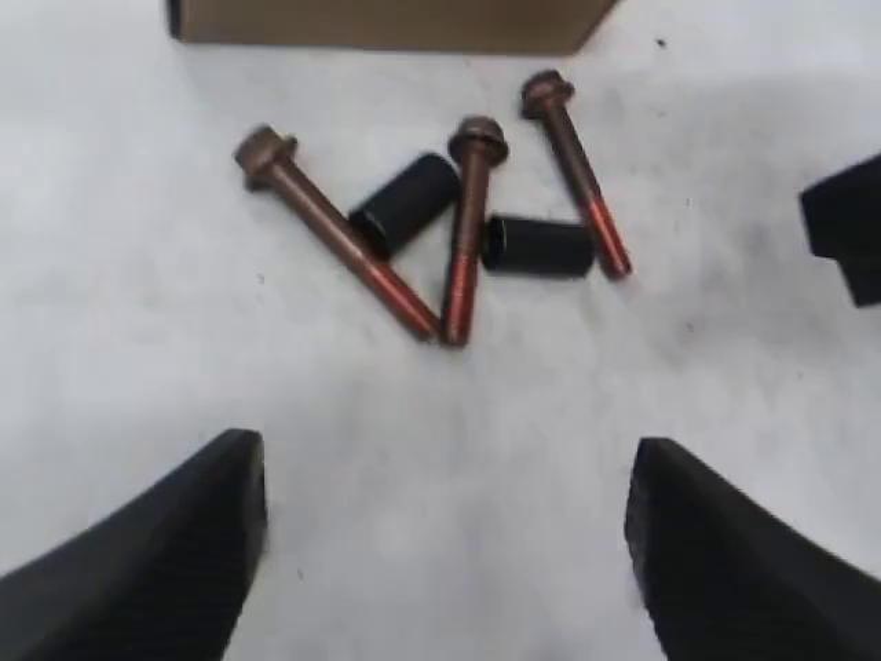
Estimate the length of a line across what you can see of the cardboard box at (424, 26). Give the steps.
Physical size ≈ 14.6 cm
Edges: (170, 26), (595, 26)
Size in the image = 595 - 170 = 425 px
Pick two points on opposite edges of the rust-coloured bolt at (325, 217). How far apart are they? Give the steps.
Physical size ≈ 7.5 cm
Edges: (246, 138), (437, 329)
Size in the image = √((437 - 246)² + (329 - 138)²) = 270 px
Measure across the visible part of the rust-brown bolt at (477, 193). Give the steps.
Physical size ≈ 6.8 cm
Edges: (472, 323), (480, 117)
Size in the image = √((480 - 472)² + (323 - 117)²) = 206 px
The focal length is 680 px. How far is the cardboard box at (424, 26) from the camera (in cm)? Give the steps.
Depth = focal length · physical size / size in the image = 680 · 14.6 / 425 = 23.4 cm
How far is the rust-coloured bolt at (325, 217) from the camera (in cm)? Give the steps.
Depth = focal length · physical size / size in the image = 680 · 7.5 / 270 = 18.9 cm
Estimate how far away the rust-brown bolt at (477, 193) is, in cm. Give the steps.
Depth = focal length · physical size / size in the image = 680 · 6.8 / 206 = 22.4 cm
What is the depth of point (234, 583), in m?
0.10
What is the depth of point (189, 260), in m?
0.19
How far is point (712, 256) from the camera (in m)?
0.26
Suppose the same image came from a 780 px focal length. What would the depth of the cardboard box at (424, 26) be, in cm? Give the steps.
Depth = focal length · physical size / size in the image = 780 · 14.6 / 425 = 26.8 cm
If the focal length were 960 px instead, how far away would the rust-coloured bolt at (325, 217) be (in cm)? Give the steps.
Depth = focal length · physical size / size in the image = 960 · 7.5 / 270 = 26.7 cm
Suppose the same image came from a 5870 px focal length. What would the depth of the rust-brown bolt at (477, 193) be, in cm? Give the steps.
Depth = focal length · physical size / size in the image = 5870 · 6.8 / 206 = 193.8 cm
